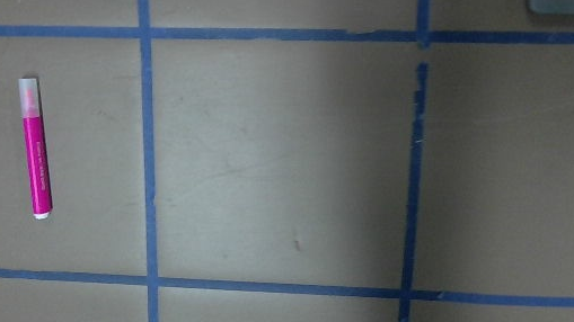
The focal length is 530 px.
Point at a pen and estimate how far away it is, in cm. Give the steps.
Position in the image: (35, 149)
Edges: (27, 76), (43, 217)
Apparent span = sqrt((43 - 27)^2 + (217 - 76)^2) = 142 px
Real span: about 13.2 cm
Depth = focal length * real span / apparent span = 530 * 13.2 / 142 = 49.3 cm
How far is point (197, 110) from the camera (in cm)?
47.2
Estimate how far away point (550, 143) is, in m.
0.45
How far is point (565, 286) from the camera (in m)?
0.48
